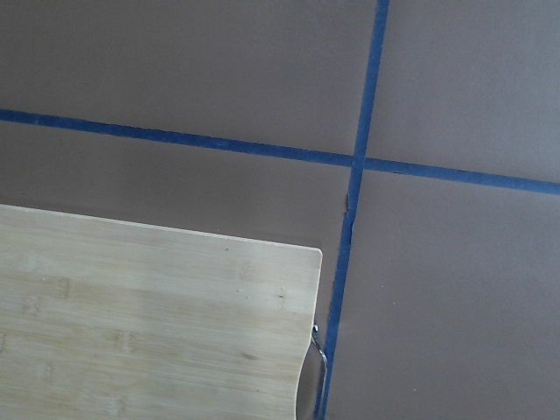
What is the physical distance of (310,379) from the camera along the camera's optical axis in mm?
361

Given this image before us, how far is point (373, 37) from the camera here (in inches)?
13.73

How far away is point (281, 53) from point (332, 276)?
0.200m

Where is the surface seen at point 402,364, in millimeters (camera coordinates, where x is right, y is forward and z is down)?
(107, 359, 138)

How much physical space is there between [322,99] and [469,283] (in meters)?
0.206

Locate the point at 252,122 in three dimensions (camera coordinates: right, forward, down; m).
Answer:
(-0.025, 0.355, -0.076)

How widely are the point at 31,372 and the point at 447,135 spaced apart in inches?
16.49

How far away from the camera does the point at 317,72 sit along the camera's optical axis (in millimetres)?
352

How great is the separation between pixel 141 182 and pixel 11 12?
0.628ft

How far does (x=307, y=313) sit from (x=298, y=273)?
0.116ft

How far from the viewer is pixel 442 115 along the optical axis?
0.349m

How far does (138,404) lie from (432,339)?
10.39 inches

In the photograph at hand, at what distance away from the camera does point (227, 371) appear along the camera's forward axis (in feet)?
1.144

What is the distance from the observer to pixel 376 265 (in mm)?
357

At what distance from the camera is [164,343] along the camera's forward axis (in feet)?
1.147

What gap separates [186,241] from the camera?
34.7 centimetres

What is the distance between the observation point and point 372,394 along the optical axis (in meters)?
0.361

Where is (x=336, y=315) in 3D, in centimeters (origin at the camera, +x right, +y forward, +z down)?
(4.9, 35.9, 9.5)
